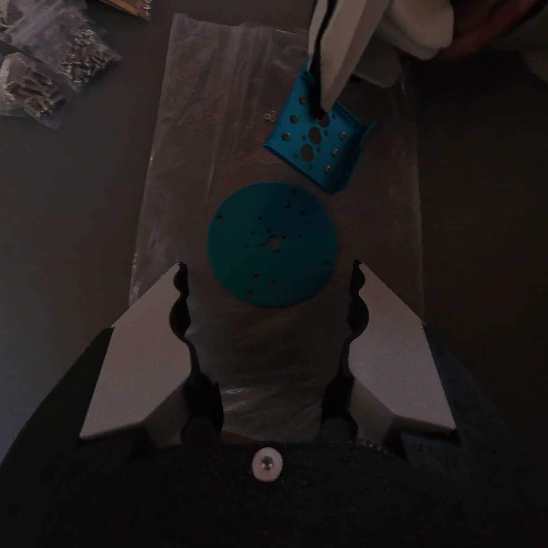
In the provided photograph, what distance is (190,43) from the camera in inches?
7.35

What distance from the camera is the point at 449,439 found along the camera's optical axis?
0.056 meters

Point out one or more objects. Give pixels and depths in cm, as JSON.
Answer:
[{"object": "plastic sheet", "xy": [198, 144], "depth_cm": 17.2}, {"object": "dark table", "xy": [32, 244], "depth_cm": 14.9}, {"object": "disc", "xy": [271, 244], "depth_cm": 16.1}]

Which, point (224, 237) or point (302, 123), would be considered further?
point (224, 237)

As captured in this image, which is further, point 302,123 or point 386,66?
point 386,66

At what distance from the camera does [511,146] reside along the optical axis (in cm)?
19.3

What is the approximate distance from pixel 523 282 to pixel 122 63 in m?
0.305

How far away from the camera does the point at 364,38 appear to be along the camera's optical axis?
0.117 metres

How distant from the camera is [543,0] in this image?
162 mm

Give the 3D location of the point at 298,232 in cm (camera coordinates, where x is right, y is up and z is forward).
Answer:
(1.6, 2.5, 16.4)

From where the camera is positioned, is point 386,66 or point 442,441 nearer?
point 442,441

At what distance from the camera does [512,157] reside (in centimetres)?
19.1

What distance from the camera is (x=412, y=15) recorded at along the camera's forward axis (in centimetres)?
12.2

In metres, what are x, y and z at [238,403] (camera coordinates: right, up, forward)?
(-0.020, -0.073, 0.141)

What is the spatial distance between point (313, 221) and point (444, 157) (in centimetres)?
10.8

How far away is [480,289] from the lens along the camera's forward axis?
168 mm

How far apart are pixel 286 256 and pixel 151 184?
0.095 metres

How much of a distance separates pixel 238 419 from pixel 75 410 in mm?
96
